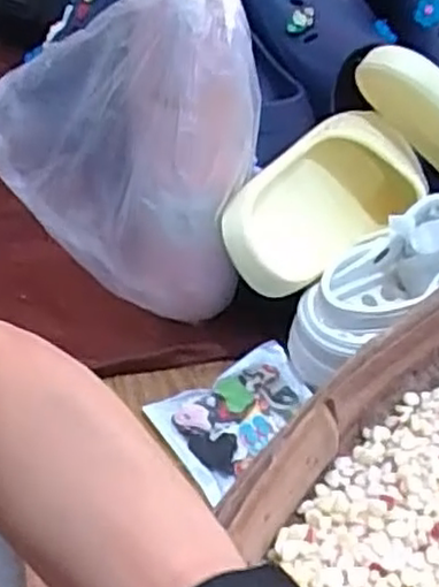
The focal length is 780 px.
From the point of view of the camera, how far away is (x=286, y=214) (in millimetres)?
568

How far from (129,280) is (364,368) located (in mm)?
201

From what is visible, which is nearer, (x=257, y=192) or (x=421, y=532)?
(x=421, y=532)

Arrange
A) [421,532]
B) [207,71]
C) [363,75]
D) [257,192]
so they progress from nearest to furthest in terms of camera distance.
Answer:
1. [421,532]
2. [207,71]
3. [257,192]
4. [363,75]

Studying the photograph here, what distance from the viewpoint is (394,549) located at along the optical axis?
42.7cm

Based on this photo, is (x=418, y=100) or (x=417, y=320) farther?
(x=418, y=100)

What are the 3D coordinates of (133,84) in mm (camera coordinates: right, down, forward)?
(-55, -132, 509)

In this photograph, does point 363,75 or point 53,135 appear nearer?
point 53,135

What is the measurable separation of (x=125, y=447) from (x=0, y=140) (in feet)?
1.094

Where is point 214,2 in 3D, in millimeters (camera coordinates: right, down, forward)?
(-3, -171, 476)

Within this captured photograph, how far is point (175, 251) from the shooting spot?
0.563m

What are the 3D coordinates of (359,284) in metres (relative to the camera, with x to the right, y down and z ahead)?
(0.105, -0.006, 0.592)

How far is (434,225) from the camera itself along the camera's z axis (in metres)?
0.575

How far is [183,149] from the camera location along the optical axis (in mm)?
512

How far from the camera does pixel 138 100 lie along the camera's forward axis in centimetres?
51.3

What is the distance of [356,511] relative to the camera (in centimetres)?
44.4

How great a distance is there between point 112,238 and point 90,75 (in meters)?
0.115

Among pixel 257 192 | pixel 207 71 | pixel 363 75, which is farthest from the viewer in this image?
pixel 363 75

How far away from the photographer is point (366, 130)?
2.054 ft

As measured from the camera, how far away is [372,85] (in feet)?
2.083

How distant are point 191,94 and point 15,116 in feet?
0.397

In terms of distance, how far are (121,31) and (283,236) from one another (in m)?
0.171

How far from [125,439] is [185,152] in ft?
0.949
